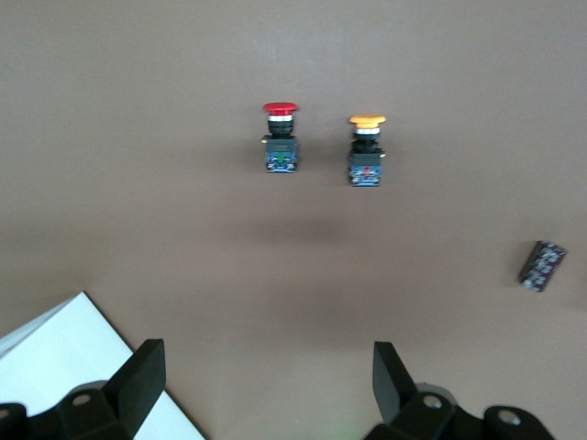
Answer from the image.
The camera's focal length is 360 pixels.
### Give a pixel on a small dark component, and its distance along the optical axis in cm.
(540, 267), 44.8 centimeters

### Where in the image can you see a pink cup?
Not in this picture.

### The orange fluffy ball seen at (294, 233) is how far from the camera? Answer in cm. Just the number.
Can't see any orange fluffy ball.

